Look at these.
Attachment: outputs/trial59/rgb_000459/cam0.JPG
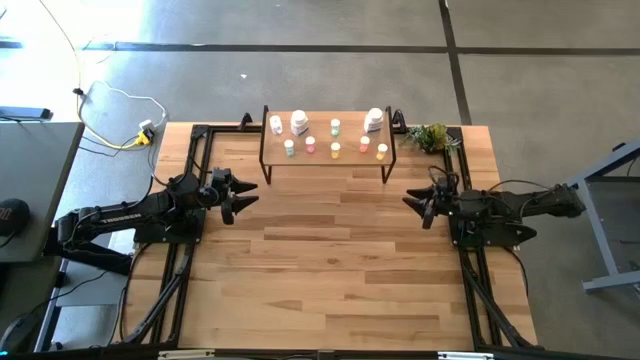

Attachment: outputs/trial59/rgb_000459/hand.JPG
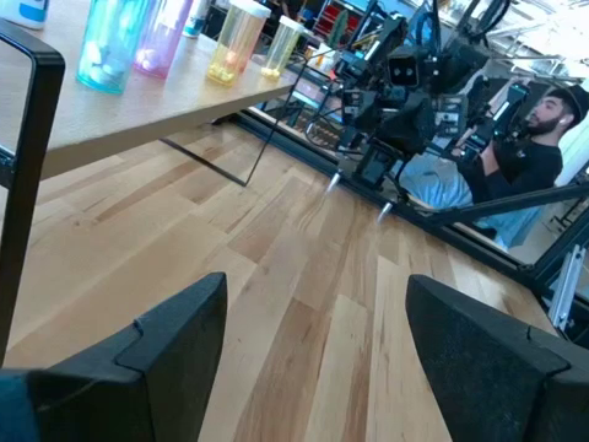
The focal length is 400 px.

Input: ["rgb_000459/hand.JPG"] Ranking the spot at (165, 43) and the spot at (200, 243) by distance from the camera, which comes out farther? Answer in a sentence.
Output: The spot at (200, 243) is deeper.
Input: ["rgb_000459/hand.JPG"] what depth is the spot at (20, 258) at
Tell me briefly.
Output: About 13.5 centimetres.
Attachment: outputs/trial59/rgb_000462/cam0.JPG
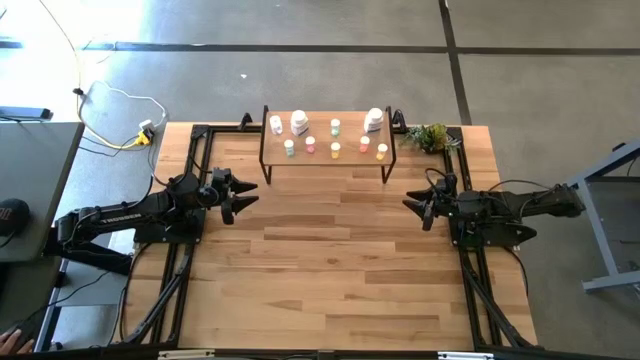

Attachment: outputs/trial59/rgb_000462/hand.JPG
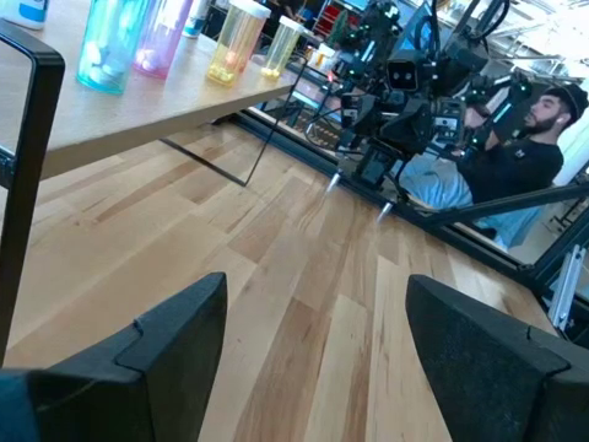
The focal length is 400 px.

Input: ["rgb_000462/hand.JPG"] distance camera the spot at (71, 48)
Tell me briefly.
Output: Somewhere near 21.9 centimetres.
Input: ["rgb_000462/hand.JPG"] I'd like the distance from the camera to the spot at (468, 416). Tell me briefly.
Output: Looks like 7.9 centimetres.
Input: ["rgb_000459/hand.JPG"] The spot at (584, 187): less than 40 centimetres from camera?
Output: No
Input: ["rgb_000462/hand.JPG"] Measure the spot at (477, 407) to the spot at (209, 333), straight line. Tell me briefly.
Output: About 5.6 centimetres apart.
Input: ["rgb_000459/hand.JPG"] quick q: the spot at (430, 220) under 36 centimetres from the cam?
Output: No
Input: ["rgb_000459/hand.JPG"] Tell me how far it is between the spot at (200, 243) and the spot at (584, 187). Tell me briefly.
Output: Straight line: 63.4 centimetres.
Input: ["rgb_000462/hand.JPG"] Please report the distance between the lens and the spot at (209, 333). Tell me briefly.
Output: 8.6 centimetres.
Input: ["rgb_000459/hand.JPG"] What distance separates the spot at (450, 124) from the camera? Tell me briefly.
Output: Somewhere near 61.6 centimetres.
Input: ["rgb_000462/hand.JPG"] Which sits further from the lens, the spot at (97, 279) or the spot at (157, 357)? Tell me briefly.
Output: Farther: the spot at (97, 279)
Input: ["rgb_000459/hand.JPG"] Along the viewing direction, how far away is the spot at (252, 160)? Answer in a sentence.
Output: The spot at (252, 160) sits about 63.1 centimetres away.
